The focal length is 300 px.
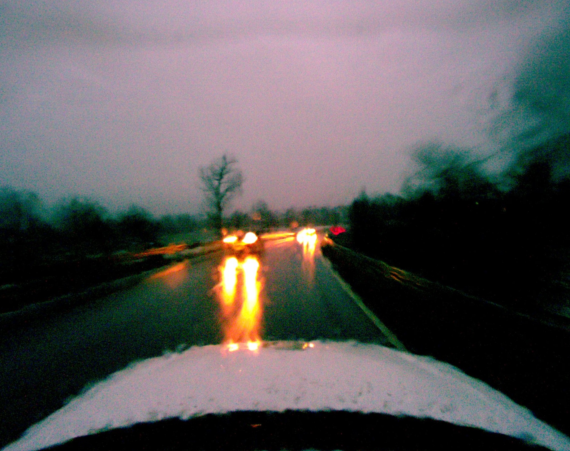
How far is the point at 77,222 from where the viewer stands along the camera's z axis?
18.6 metres

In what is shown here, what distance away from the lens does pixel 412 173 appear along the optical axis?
512 inches

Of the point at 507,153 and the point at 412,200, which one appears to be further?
the point at 412,200

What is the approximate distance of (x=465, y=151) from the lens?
12645mm

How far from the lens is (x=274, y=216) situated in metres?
63.7

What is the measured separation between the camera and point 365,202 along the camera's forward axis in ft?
126

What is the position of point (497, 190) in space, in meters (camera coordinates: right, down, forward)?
(5.15, -0.83, 7.36)

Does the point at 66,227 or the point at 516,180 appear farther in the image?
the point at 66,227

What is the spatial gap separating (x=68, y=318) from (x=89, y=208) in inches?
665

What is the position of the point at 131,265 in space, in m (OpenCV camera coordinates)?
(-6.23, 1.62, 11.98)

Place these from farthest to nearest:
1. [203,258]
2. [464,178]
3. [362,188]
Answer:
[362,188]
[203,258]
[464,178]

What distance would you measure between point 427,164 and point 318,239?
14274 mm

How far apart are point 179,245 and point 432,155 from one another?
1217cm

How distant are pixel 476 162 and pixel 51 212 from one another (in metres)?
22.6

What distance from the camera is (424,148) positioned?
38.0 feet

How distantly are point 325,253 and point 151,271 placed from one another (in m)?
10.2

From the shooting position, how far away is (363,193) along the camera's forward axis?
37771 millimetres

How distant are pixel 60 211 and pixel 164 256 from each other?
9848 millimetres

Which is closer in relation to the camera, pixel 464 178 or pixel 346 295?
pixel 346 295

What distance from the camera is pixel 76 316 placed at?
17.1 ft

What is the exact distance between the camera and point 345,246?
532 inches

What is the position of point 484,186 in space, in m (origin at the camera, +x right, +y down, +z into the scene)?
(6.78, -1.31, 10.35)

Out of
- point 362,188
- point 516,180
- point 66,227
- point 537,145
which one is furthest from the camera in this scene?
point 362,188
